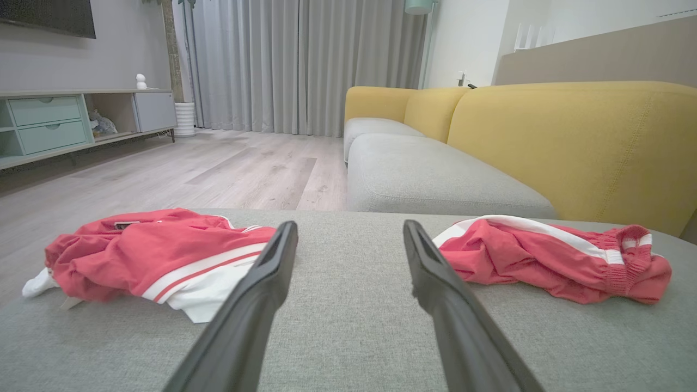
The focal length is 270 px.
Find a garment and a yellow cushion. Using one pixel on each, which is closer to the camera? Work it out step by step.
Garment: pixel (589, 265), depth ≈ 26.6 cm
Yellow cushion: pixel (594, 140), depth ≈ 68.2 cm
Comparison: 26.6 < 68.2
Closer to the camera: garment
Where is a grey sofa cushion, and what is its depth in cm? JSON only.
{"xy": [412, 176], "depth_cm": 79.0}
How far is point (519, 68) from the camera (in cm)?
150.4
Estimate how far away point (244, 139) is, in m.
3.078
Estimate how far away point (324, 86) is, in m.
3.489
